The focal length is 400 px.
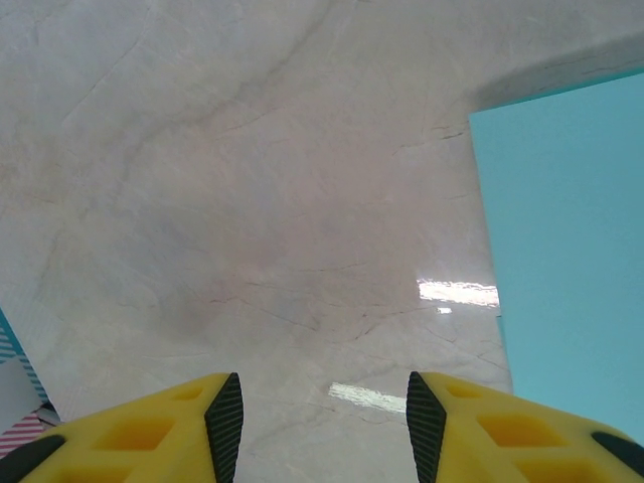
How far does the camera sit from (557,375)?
19.2 centimetres

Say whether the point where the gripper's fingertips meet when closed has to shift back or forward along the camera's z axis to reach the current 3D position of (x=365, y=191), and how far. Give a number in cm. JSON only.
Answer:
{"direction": "forward", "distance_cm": 10.4}

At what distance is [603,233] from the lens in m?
0.16

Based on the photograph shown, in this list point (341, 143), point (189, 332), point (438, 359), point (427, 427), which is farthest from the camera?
point (189, 332)

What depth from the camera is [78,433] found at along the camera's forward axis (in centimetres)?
6.3

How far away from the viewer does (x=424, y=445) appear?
7.8 centimetres

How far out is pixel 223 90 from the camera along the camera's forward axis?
20.9 cm

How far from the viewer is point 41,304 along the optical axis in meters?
0.41

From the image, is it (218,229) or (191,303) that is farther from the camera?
(191,303)

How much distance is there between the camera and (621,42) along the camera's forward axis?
13.3 cm

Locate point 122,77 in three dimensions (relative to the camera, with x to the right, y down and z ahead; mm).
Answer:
(-117, -99, 236)

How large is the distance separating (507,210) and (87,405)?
1.670 ft

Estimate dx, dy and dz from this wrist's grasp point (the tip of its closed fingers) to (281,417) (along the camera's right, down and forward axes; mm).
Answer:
(-29, 100, 213)

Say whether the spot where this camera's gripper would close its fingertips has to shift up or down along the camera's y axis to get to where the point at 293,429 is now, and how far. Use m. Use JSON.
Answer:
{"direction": "down", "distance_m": 0.109}

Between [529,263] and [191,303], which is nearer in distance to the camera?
[529,263]

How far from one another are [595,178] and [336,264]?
126mm

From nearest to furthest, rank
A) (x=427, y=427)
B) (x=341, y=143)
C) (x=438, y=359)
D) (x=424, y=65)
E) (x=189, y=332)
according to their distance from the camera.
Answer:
(x=427, y=427) < (x=424, y=65) < (x=341, y=143) < (x=438, y=359) < (x=189, y=332)

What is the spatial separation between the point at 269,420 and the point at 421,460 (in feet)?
0.85

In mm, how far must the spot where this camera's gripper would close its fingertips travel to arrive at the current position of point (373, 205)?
122

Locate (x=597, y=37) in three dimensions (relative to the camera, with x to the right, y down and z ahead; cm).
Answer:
(9.7, -7.1, 13.5)

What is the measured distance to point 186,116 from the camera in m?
0.23

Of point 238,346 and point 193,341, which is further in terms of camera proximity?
point 193,341

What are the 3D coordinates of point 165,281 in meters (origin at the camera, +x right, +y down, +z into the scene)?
(-0.115, 0.029, 0.299)

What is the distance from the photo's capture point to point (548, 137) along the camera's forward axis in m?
0.15

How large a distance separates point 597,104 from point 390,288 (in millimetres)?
121

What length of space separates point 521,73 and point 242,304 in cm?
20.8

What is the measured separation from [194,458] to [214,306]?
229 mm
